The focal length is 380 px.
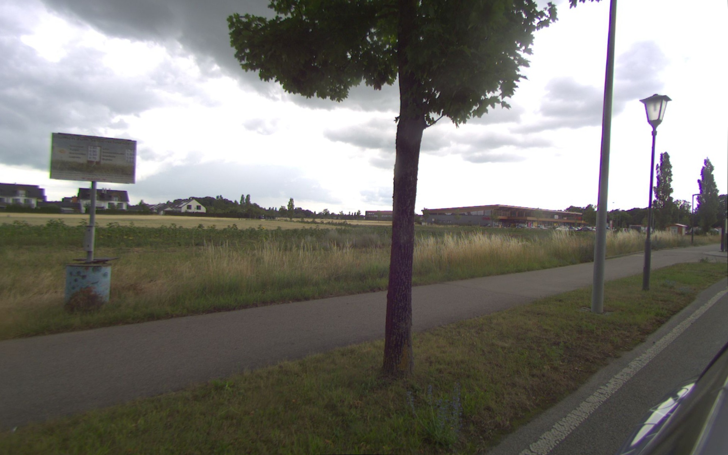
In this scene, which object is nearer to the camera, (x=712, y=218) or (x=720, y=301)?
(x=720, y=301)

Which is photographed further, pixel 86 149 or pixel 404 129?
pixel 86 149

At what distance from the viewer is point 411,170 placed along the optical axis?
3.33 meters

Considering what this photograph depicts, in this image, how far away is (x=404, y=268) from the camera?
32.2 feet

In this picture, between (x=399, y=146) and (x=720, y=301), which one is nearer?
(x=399, y=146)

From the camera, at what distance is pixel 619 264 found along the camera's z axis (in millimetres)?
14570

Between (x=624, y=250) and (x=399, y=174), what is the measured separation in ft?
73.5

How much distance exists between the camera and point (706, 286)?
9.16 metres

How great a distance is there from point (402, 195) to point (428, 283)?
6487 millimetres

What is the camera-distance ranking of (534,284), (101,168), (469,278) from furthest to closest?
(469,278), (534,284), (101,168)

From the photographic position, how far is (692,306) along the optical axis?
273 inches

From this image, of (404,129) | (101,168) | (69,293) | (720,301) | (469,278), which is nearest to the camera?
(404,129)

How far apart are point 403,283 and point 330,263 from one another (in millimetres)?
1850

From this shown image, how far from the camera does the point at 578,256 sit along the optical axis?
16652 mm

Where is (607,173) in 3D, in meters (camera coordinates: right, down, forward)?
(4.23, -0.82, 6.42)

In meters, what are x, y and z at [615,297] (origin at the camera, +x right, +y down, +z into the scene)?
(5.02, 1.40, 7.38)

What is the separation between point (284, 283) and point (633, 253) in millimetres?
20685

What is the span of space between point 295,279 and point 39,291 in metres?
4.71

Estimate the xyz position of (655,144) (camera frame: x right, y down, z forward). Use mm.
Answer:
(6525, -1674, 8291)

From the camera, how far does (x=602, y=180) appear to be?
21.4 feet

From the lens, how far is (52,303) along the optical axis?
5954 mm

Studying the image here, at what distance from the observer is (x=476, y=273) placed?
11.1 metres

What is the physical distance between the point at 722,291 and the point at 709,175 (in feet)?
298
